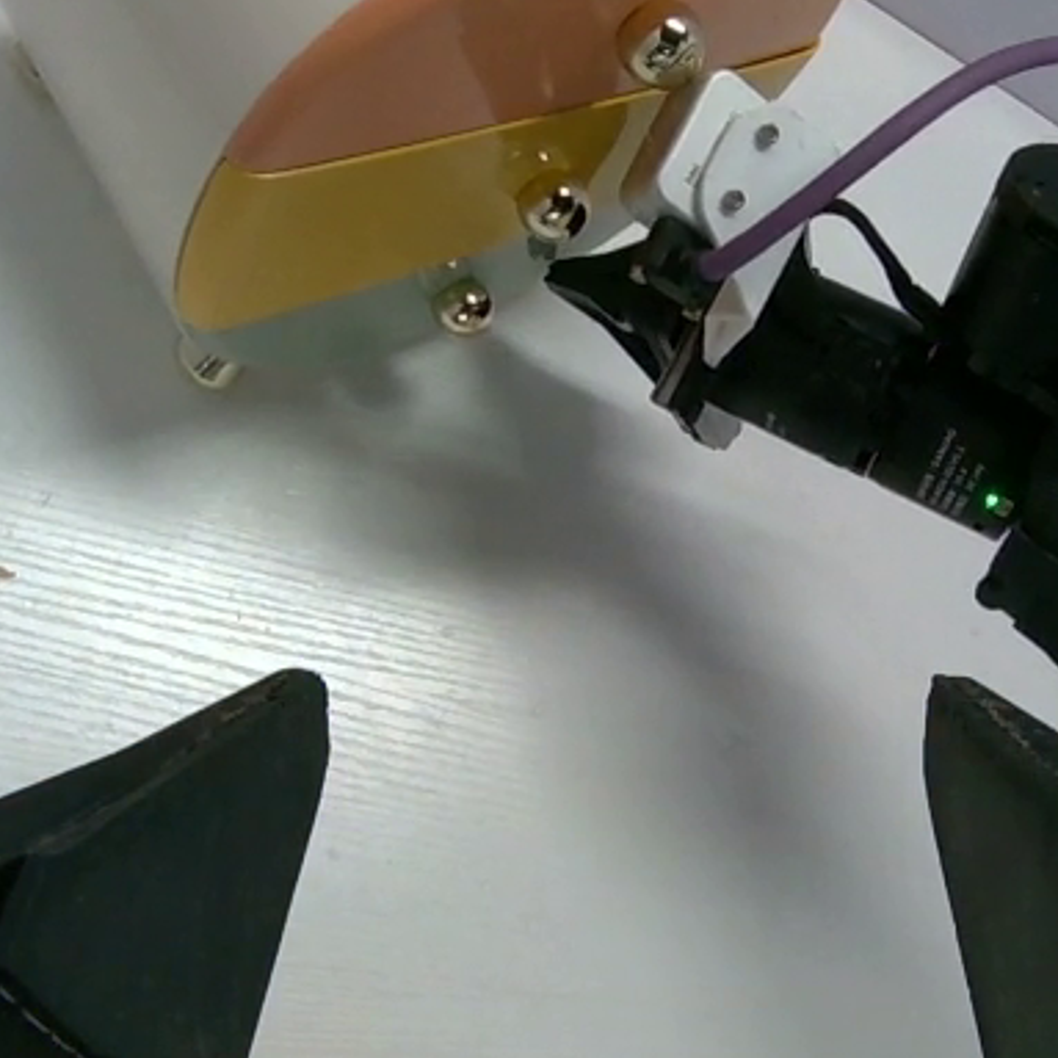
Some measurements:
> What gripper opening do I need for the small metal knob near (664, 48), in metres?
0.021
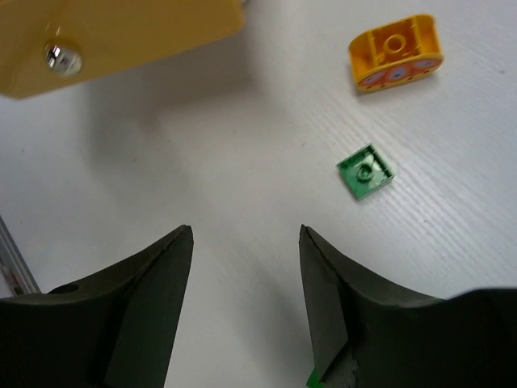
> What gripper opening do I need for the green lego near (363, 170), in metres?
0.032
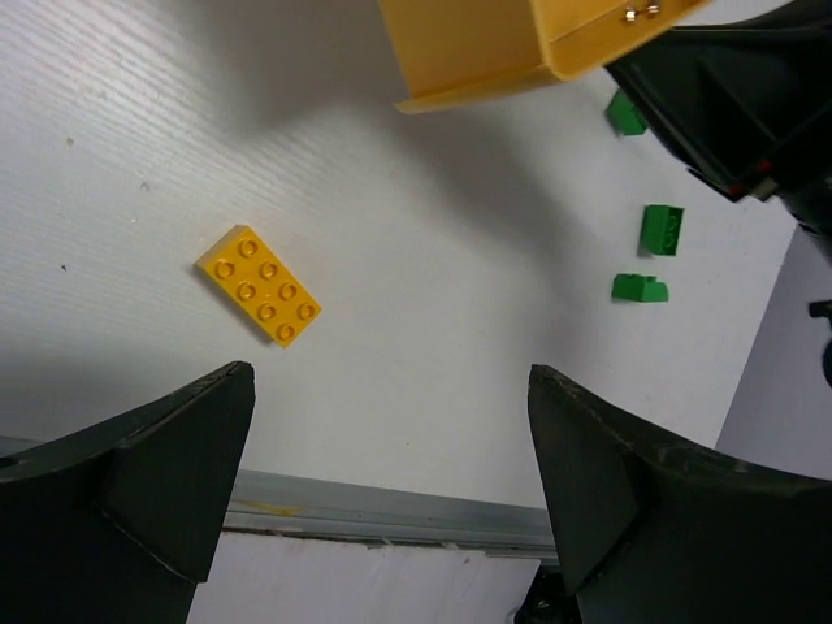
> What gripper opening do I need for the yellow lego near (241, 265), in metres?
0.031
